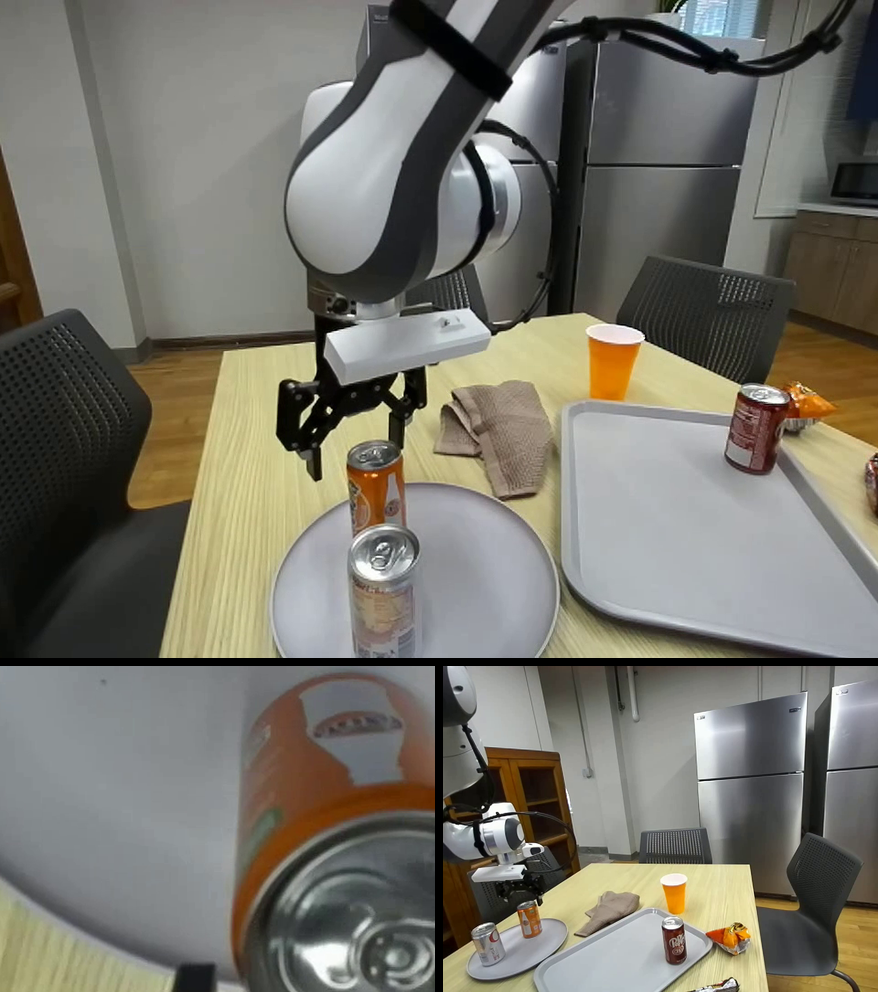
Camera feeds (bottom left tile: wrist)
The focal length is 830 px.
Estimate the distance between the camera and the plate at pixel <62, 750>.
23.6 cm
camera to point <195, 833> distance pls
24.3 cm
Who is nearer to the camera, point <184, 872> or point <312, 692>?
point <312, 692>
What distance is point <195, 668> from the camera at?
22.8 cm
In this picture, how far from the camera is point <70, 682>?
23.1 cm
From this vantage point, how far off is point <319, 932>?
13.7 cm
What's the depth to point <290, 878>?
13.5 cm
